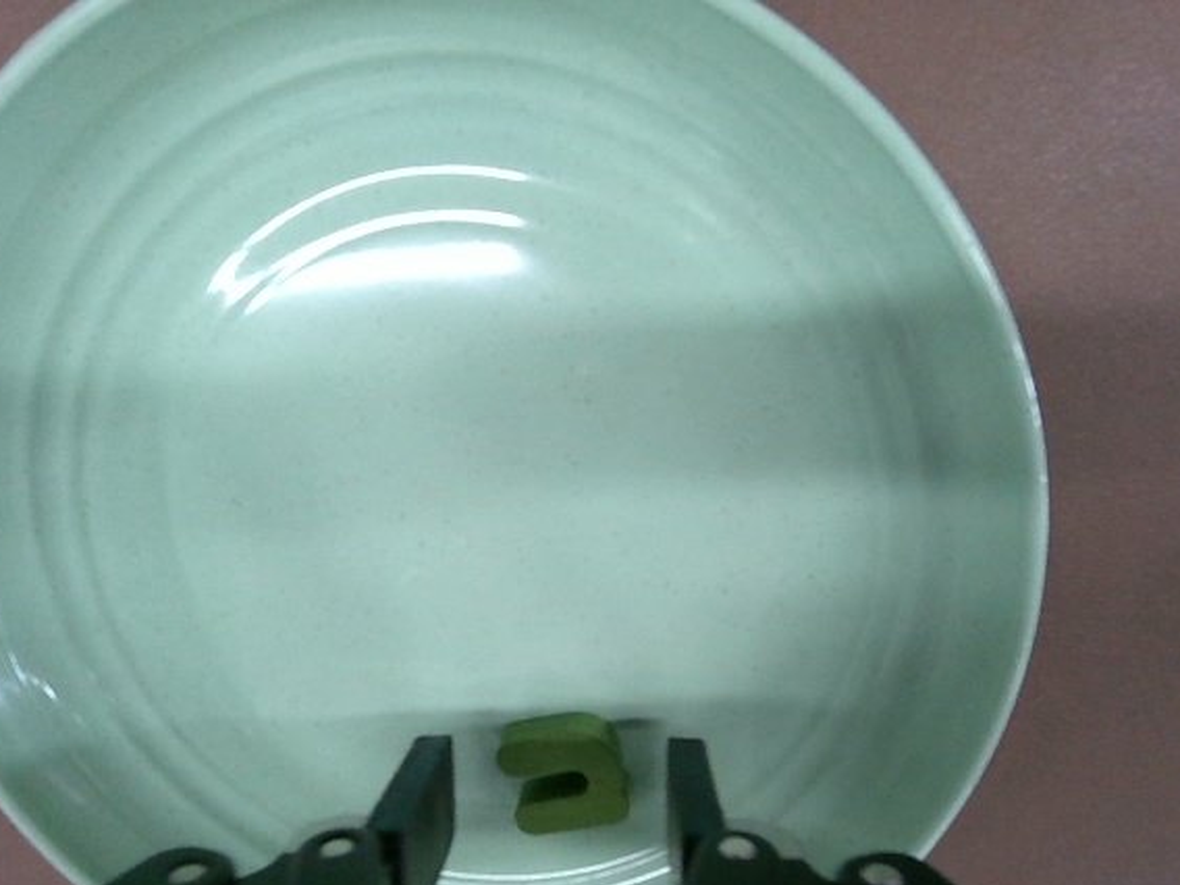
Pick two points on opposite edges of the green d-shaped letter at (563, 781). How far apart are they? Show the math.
Physical span ≈ 2.3 cm
Edges: (553, 715), (572, 830)
Span in pixels = √((572 − 553)² + (830 − 715)²) = 117 px
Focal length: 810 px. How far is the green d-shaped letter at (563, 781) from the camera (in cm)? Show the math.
Distance from the camera = focal length × physical span ÷ span in pixels = 810 × 2.3 ÷ 117 = 15.9 cm
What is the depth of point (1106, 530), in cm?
15.3
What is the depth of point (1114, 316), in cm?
14.3
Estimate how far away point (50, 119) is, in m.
0.12
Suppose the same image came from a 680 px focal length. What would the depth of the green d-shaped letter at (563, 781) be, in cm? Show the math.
Distance from the camera = focal length × physical span ÷ span in pixels = 680 × 2.3 ÷ 117 = 13.4 cm
